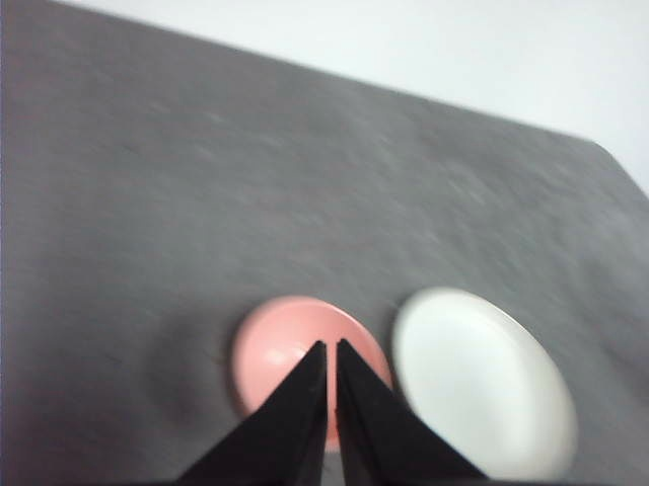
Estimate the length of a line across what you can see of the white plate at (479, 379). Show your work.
Physical span ≈ 22.7 cm
Opposite edges: (400, 311), (571, 458)
Apparent span = √((571 − 400)² + (458 − 311)²) = 225 px
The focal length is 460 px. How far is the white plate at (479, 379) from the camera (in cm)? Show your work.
Distance from the camera = focal length × physical span / apparent span = 460 × 22.7 / 225 = 46.4 cm
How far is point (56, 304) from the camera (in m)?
0.357
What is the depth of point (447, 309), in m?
0.518
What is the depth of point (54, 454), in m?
0.295
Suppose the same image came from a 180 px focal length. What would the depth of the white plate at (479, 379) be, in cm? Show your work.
Distance from the camera = focal length × physical span / apparent span = 180 × 22.7 / 225 = 18.2 cm
